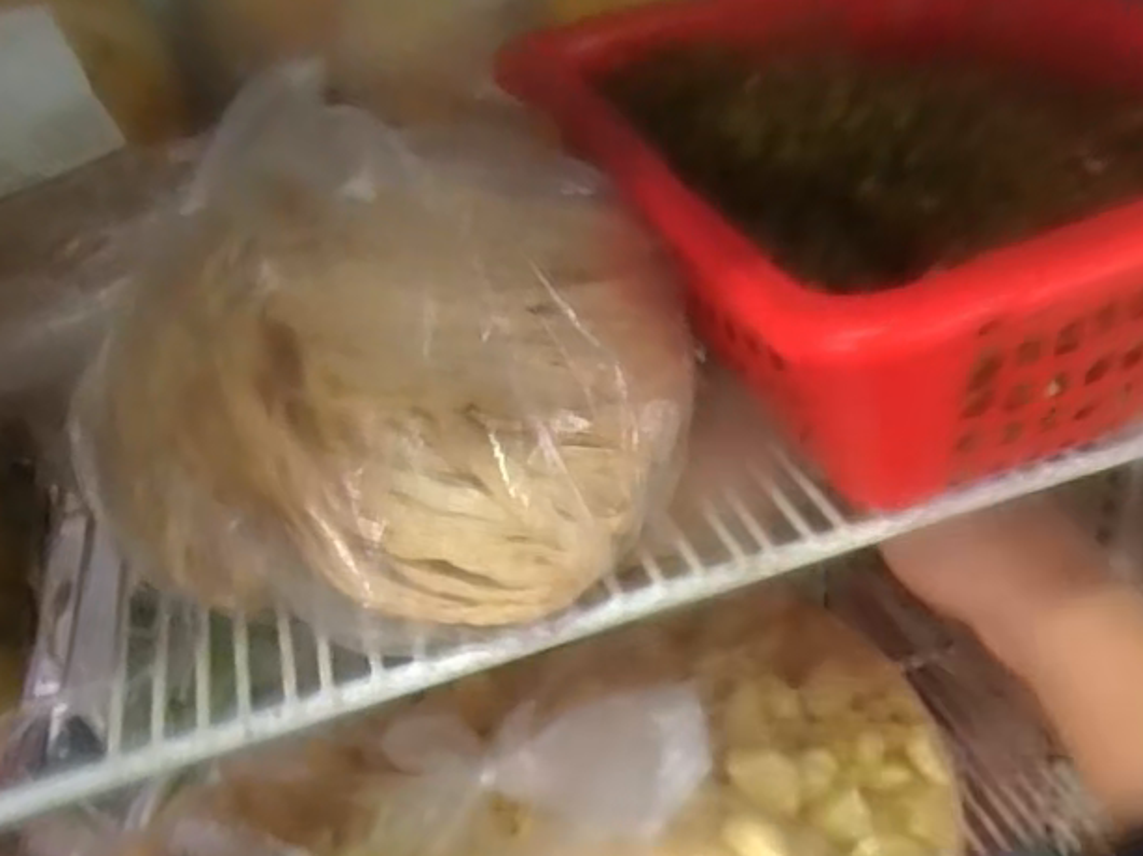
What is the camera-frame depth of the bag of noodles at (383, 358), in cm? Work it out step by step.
Edges: (147, 273), (639, 533)
Actual span parallel to the image plane ≈ 13.6 cm
Apparent span = √((639 - 147)² + (533 - 273)²) = 556 px
Focal length ≈ 1080 px
Depth = focal length × actual span / apparent span = 1080 × 13.6 / 556 = 26.4 cm
